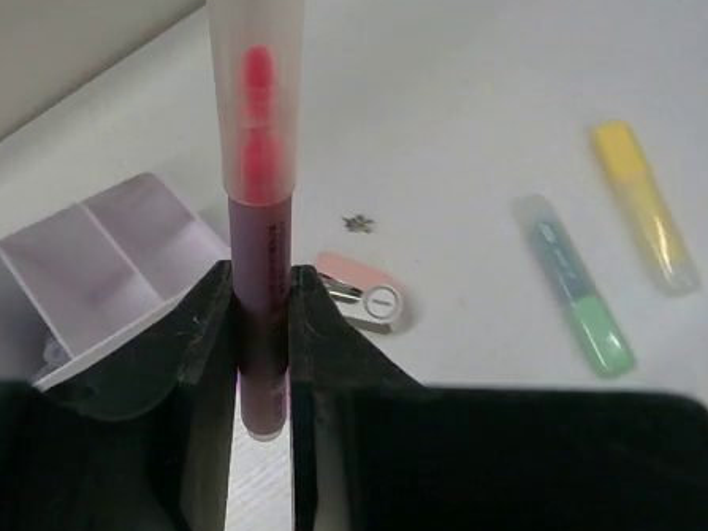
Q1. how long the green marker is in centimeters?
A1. around 12.3 centimetres

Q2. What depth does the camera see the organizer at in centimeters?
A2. around 34.9 centimetres

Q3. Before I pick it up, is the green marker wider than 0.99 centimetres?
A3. yes

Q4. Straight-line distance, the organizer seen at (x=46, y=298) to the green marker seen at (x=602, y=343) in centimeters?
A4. around 32.0 centimetres

